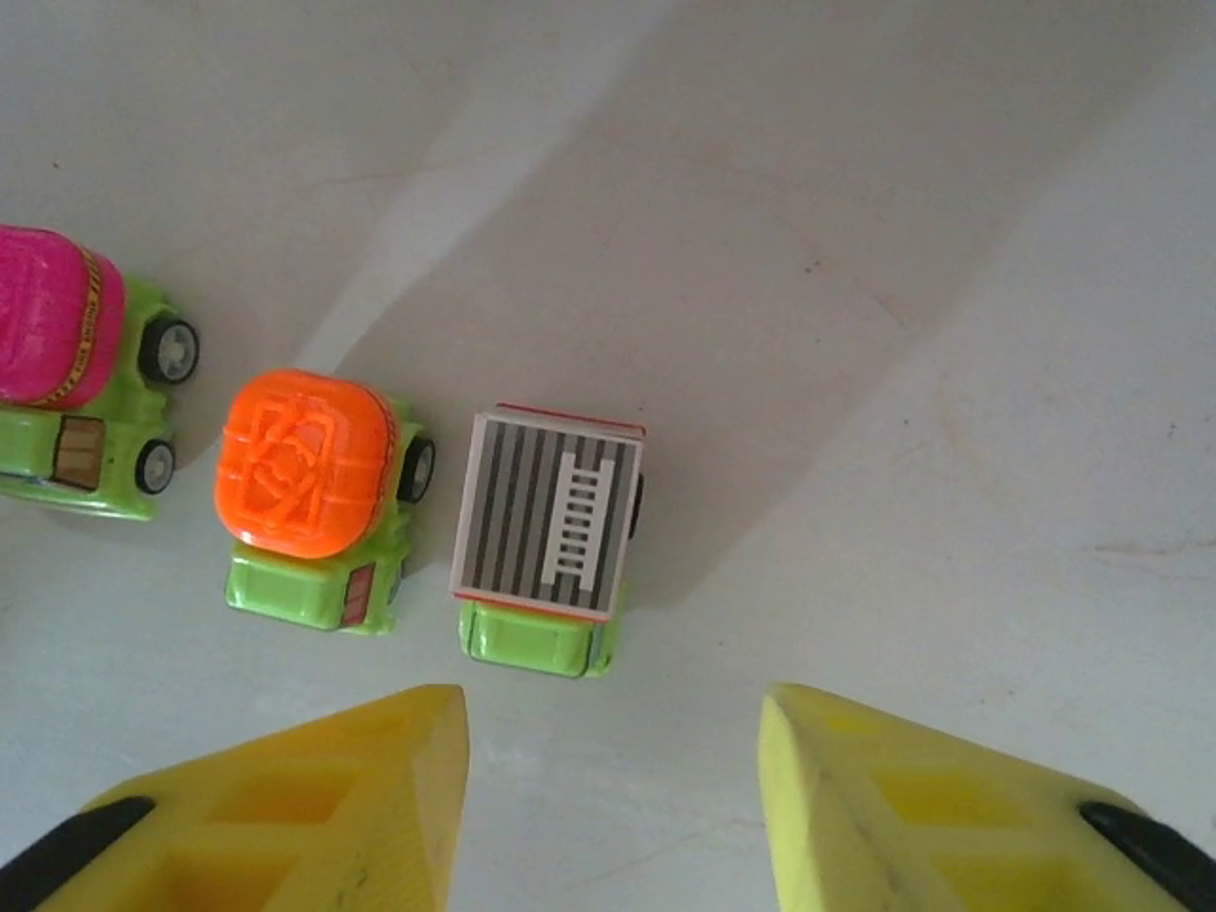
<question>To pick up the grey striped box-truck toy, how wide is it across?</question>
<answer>25 millimetres</answer>
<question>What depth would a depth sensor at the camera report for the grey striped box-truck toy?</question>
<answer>113 millimetres</answer>
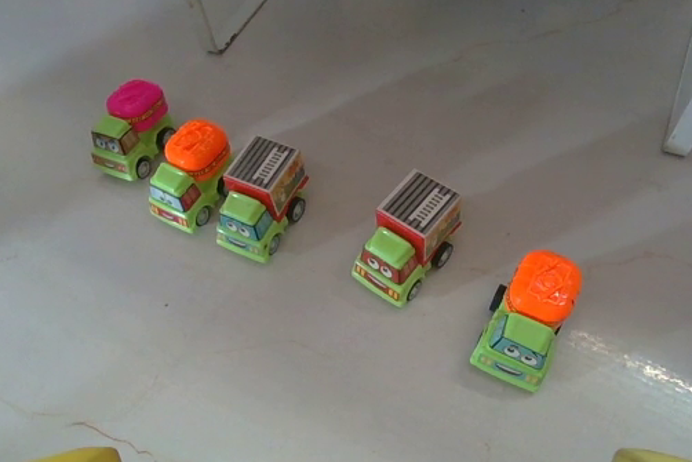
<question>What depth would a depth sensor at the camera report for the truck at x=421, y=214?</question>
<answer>229 millimetres</answer>
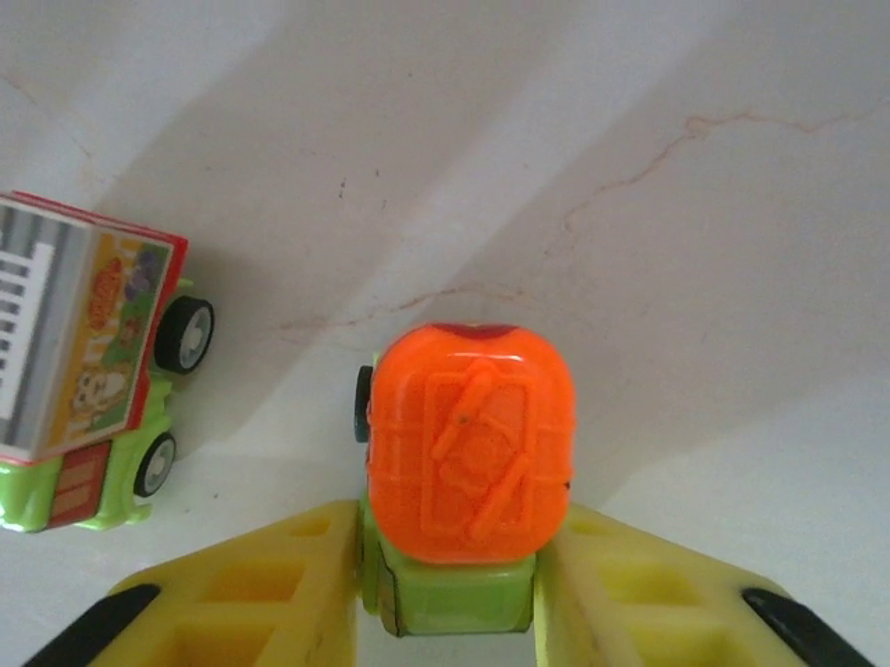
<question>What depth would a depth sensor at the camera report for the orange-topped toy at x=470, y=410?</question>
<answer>63 millimetres</answer>
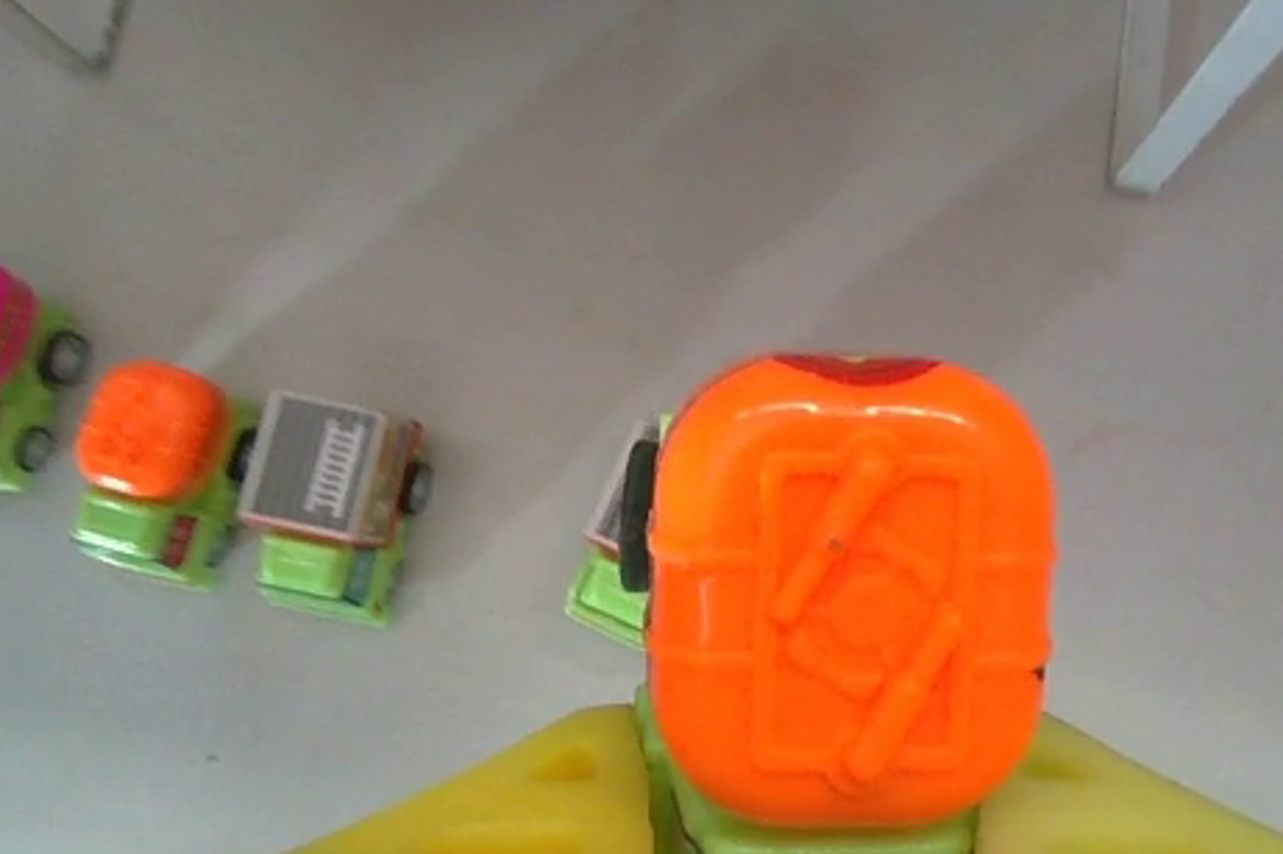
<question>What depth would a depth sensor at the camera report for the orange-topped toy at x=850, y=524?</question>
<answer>63 millimetres</answer>
